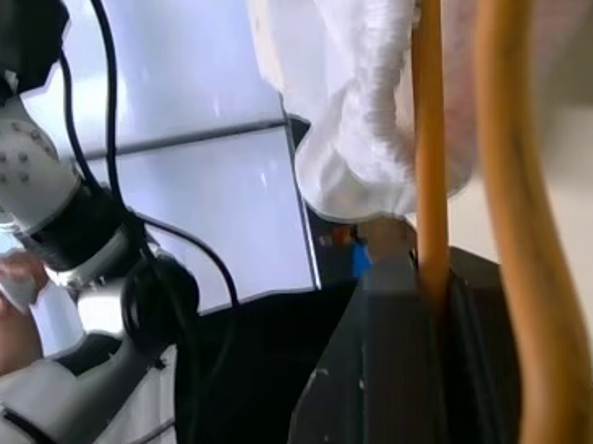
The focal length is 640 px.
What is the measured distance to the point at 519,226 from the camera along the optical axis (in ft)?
0.20

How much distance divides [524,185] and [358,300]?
0.02 meters

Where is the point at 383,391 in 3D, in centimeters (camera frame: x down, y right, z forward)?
(1.7, 0.9, 6.2)

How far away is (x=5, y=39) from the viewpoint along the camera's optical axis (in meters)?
0.29

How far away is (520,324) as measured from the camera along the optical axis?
0.06m

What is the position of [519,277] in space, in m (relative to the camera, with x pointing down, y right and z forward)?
(0.005, 0.022, 0.060)

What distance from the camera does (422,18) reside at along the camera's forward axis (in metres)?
0.07

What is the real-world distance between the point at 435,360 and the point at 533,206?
0.02 m

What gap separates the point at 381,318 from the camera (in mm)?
70

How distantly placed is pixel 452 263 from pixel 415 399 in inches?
0.87

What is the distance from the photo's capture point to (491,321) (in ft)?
0.21

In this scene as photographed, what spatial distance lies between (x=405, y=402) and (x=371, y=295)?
16mm

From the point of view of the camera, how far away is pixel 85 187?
419 mm

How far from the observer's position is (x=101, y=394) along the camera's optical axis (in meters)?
0.41

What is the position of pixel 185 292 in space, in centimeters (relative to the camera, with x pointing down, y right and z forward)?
(4.7, -7.3, 43.4)

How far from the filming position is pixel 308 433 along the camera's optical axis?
2.53 inches
